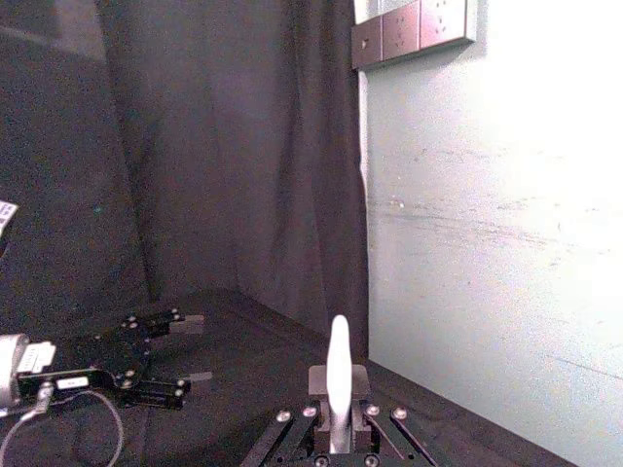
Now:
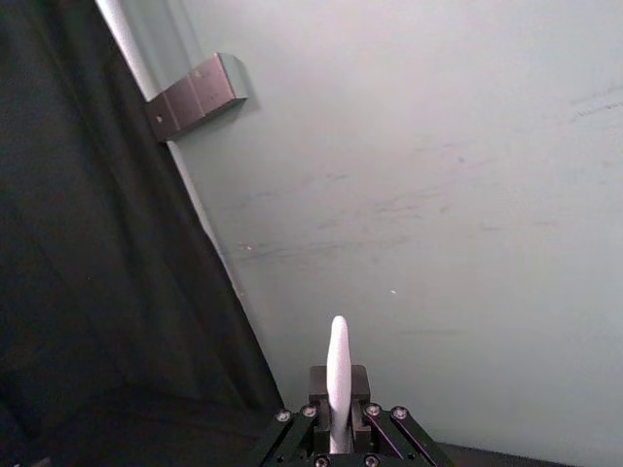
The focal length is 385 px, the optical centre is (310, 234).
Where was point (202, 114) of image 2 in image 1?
[417, 48]
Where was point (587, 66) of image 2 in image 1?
out of view
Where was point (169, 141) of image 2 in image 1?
[361, 72]
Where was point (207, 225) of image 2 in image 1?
[365, 168]
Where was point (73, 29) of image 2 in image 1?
out of view
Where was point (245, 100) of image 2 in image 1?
[472, 43]
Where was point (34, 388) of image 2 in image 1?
[168, 258]
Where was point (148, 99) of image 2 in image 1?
[359, 21]
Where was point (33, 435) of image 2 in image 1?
[155, 297]
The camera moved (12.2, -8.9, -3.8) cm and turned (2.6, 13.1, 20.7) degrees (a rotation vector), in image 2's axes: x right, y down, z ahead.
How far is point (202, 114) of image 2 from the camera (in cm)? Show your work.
Same point in image 1: (417, 48)
Lens distortion: small
Without the rotation = (417, 48) rotated by (-2.6, -13.1, -20.7) degrees = (261, 62)
Shift in x = 261 − 202 = 59 px
Pixels from centre = 261 − 310 = -49 px
Depth = (focal length × move right − pixels from centre × move ahead) ÷ shift = (385 × 12.2 − (-49) × (-3.8)) ÷ 59 = (4697 − 186.2) ÷ 59 = 4510.8 ÷ 59 = 76.5 cm
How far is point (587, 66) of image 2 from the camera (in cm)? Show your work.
Same point in image 1: out of view, so can't triangulate
Estimated depth ≈ 47.6 cm
